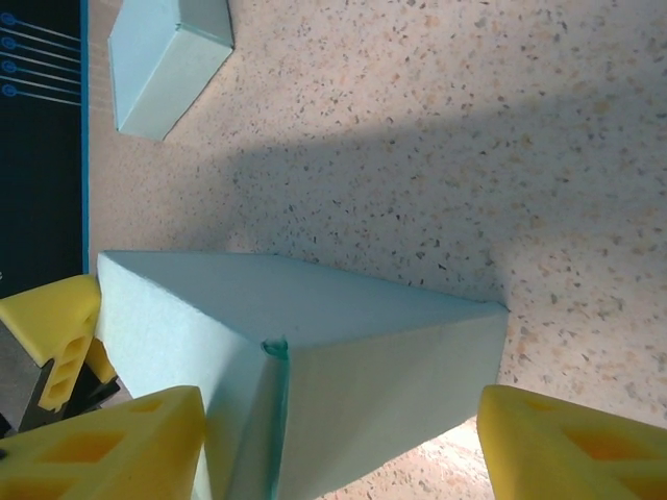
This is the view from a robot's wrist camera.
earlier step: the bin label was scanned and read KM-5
Operator: I need to know: is the surface at [67, 121] nearer the camera than the folded box at [163, 58] is?
Robot: no
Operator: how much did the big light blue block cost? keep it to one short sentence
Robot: there's no way to tell the price from this photo.
Operator: Tell me the distance from the viewpoint to the surface at [327, 94].
Robot: 8.8 inches
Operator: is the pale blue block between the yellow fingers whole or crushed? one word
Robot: whole
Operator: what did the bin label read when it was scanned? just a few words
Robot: it read KM-5
Operator: When you look at this photo, can you tell me which of the two, the surface at [56, 276] or the surface at [419, 140], is positioned farther away from the camera that took it?
Robot: the surface at [56, 276]
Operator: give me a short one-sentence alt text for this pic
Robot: yellow gripper fingers close to a pale blue block on a speckled surface, with another block nearby.
